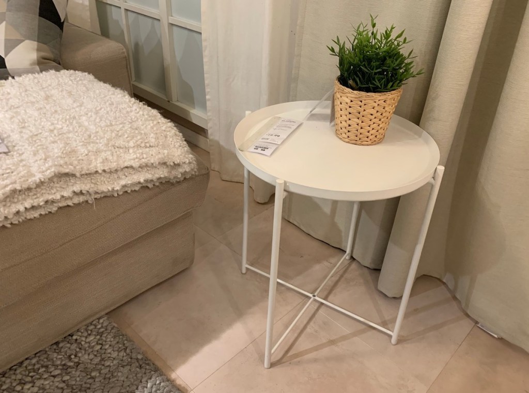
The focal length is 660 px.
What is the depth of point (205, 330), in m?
1.750
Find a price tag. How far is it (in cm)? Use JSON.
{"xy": [274, 136], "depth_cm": 154.5}
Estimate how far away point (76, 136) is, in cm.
155.6
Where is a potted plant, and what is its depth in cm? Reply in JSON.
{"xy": [369, 82], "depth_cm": 145.6}
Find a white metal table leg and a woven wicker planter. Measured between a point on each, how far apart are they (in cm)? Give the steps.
White metal table leg: pixel (274, 269), depth ≈ 145.8 cm
Woven wicker planter: pixel (363, 114), depth ≈ 146.8 cm
Difference across the image ≈ 39.8 cm
Depth difference = 146.8 - 145.8 = 1.0 cm
Distance = √(difference across the image² + depth difference²) = √(39.8² + 1.0²) = 39.8 cm
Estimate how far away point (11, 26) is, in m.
1.862
